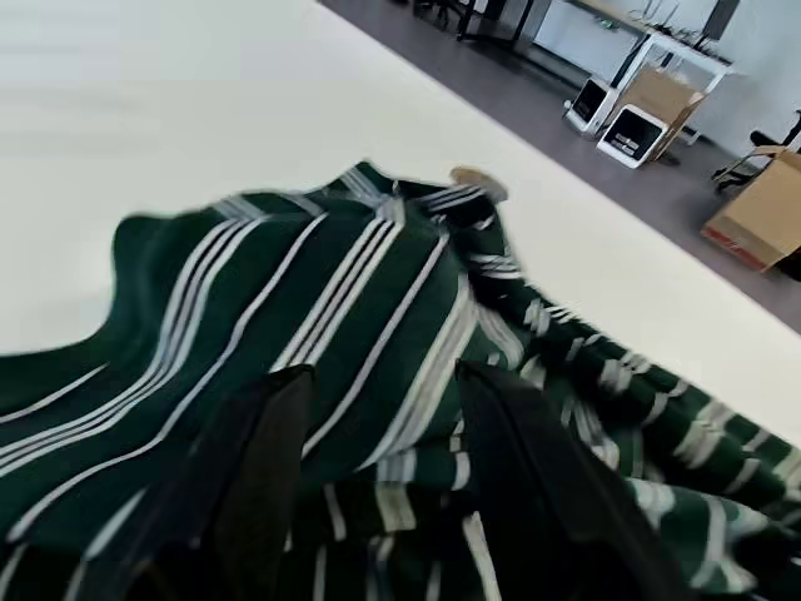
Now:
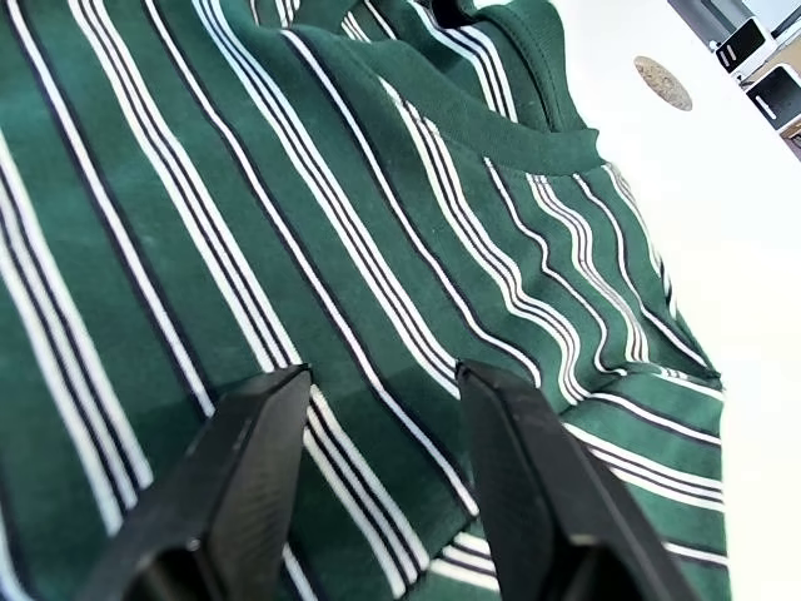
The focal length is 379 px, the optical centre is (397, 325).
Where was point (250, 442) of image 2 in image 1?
on the gripper
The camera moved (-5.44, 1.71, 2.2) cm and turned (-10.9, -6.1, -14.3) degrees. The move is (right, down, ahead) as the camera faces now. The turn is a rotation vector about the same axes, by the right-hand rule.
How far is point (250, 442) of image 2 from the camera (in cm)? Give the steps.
In image 1: it moves with the camera, so can't triangulate
Depth ≈ 6.4 cm
